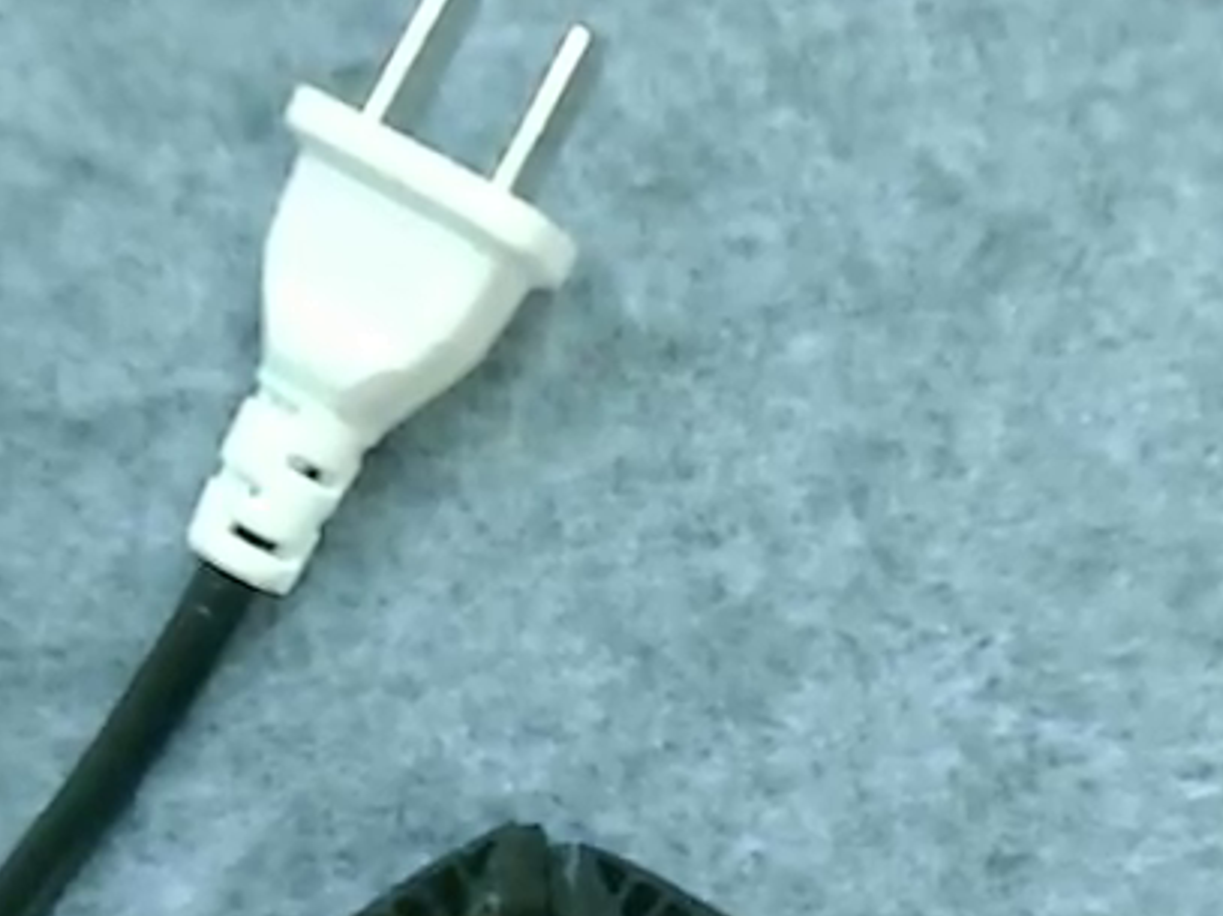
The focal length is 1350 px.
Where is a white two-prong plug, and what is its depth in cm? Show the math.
Pixel: (401, 253)
Edge pixels: (266, 256), (512, 314)
Size in pixels = √((512 - 266)² + (314 - 256)²) = 253 px
Real size ≈ 2.0 cm
Distance = focal length × real size / size in pixels = 1350 × 2.0 / 253 = 10.7 cm
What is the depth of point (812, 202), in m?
0.12
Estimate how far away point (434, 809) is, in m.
0.12
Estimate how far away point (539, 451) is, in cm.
12.1
